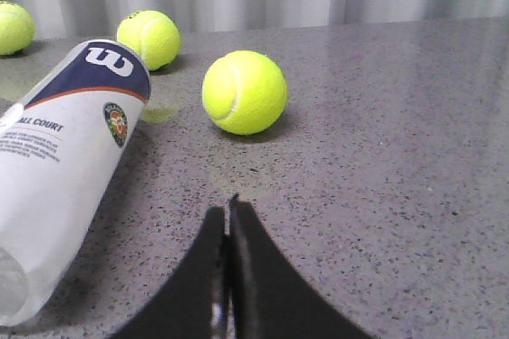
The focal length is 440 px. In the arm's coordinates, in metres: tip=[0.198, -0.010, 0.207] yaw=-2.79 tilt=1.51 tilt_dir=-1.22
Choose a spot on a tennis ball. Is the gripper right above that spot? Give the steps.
Tennis ball: at (244, 82)
Going straight down, the gripper lands: below the picture
Offset right in the picture: about 0.010 m
Offset up in the picture: about 0.203 m
Picture right, in the arm's axes = (cos(yaw), sin(yaw)) = (cos(-2.79), sin(-2.79)) = (-0.939, -0.344)
Picture up, in the arm's axes = (-sin(yaw), cos(yaw)) = (0.344, -0.939)
Move = offset right * picture right + offset up * picture up = 0.010 * (-0.939, -0.344) + 0.203 * (0.344, -0.939) = (0.060, -0.194) m
Target = tip + move = (0.198, -0.010) + (0.060, -0.194) = (0.258, -0.204) m
Length of the move = sqrt(0.060^2 + (-0.194)^2) = 0.203 m
Lined up (within 0.02 m)? 0.203 >= 0.02, so no
